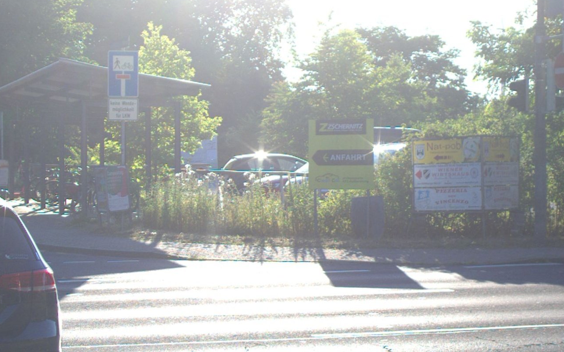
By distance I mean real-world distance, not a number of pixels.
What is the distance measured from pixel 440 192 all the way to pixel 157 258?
556 cm

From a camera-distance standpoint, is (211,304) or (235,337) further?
(211,304)

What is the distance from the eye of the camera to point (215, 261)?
24396 millimetres

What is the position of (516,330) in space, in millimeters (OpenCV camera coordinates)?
(2315, 1524, 15026)

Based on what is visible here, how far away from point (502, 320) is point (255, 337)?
3036mm

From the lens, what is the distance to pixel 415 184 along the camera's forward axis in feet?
90.7

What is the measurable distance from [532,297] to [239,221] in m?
11.0

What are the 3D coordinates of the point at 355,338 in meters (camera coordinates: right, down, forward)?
(0.70, 1.54, 14.46)

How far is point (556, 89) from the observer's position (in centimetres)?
2525

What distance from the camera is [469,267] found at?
2344 centimetres

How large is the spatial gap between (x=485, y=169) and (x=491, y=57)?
3840mm

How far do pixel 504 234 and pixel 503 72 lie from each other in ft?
12.2

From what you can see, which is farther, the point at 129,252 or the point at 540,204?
the point at 540,204

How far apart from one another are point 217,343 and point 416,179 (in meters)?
13.7

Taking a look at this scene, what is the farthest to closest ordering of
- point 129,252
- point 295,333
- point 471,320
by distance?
point 129,252, point 471,320, point 295,333

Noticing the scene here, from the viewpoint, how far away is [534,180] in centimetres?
2766

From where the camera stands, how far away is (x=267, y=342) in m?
14.1

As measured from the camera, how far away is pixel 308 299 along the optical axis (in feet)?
60.7

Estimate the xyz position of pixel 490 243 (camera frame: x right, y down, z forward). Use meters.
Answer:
(3.68, 1.18, 26.88)

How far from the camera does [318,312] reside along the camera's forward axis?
55.5 feet

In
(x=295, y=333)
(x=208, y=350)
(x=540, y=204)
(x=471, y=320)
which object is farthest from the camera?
(x=540, y=204)

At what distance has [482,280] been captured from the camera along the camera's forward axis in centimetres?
2106

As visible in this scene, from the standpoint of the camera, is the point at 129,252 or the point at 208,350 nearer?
the point at 208,350
